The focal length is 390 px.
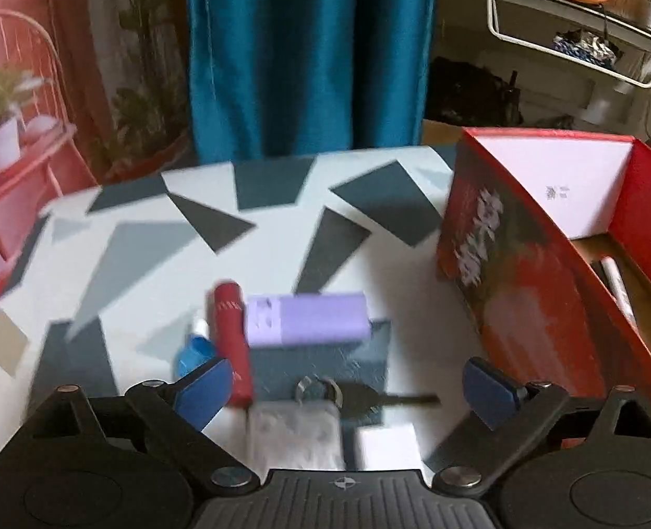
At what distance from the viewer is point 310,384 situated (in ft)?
0.817

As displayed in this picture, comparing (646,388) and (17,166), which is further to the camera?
(17,166)

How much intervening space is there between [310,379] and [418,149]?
35.5cm

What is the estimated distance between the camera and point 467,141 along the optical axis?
247 millimetres

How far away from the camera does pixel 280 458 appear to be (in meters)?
0.196

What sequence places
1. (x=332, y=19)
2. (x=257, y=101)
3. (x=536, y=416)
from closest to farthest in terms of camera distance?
(x=536, y=416)
(x=332, y=19)
(x=257, y=101)

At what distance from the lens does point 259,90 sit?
0.423 m

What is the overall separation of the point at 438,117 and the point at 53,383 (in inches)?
34.40

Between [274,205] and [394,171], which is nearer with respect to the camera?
[274,205]

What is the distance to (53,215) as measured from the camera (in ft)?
1.297

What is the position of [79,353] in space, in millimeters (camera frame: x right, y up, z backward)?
(-196, -69, -259)

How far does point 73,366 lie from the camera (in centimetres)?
25.0

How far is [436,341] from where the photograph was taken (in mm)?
273

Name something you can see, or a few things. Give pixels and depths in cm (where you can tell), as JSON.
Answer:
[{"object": "purple box", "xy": [309, 319], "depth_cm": 26.2}, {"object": "white pack", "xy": [294, 435], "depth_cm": 20.4}, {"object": "black key", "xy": [368, 399], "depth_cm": 24.0}, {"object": "teal curtain", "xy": [301, 31], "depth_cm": 36.5}, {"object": "dark red tube", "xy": [230, 340], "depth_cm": 25.1}, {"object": "wire basket", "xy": [533, 47]}]

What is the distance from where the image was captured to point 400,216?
1.247ft

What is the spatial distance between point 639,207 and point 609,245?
5.6 cm

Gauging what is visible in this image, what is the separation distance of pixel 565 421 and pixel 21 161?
89.3 cm

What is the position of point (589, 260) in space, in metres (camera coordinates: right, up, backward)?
(0.258, 0.005, -0.320)
